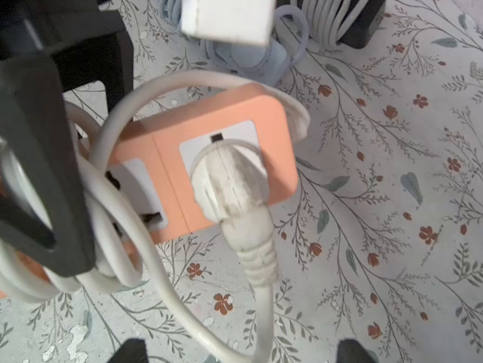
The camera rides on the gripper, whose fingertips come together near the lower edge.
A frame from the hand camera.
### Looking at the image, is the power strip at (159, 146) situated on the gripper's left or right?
left

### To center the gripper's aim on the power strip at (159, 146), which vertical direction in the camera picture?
up

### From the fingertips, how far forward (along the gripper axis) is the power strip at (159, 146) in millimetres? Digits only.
59

